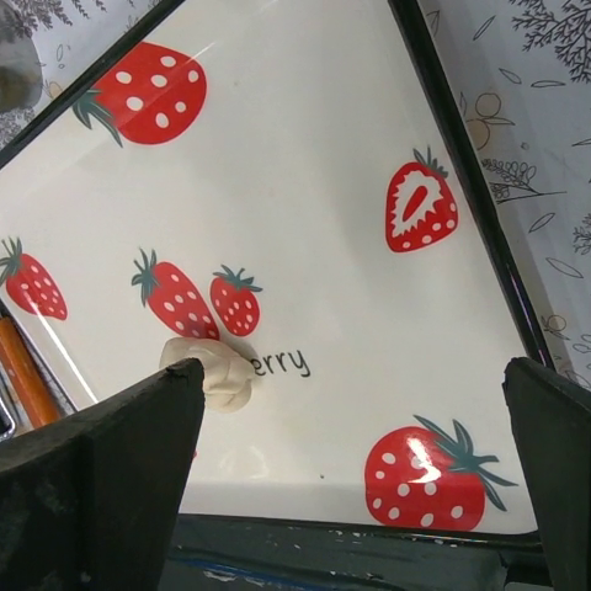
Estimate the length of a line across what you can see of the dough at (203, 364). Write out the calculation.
Real size ≈ 5.1 cm
Opposite edges: (174, 339), (246, 401)
Apparent size = √((246 - 174)² + (401 - 339)²) = 95 px
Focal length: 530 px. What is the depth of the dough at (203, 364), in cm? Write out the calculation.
Distance = focal length · real size / apparent size = 530 · 5.1 / 95 = 28.5 cm
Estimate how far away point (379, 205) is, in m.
0.21
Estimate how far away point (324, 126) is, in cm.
20.4
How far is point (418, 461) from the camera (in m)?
0.27
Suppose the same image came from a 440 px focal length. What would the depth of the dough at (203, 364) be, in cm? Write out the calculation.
Distance = focal length · real size / apparent size = 440 · 5.1 / 95 = 23.6 cm
